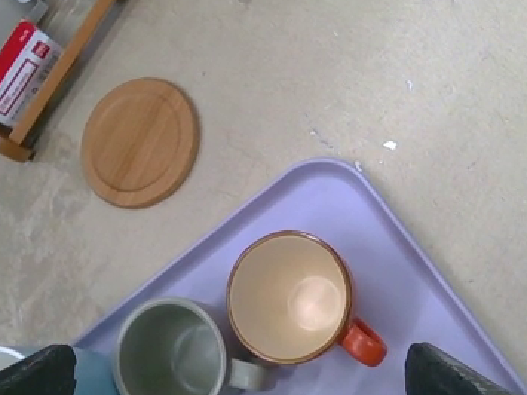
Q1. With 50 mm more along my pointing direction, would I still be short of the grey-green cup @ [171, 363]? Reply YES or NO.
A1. YES.

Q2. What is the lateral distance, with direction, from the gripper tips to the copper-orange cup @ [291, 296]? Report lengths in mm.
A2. 21 mm to the right.

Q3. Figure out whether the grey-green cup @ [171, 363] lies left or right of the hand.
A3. Left.

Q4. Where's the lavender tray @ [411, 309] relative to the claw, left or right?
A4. Right.

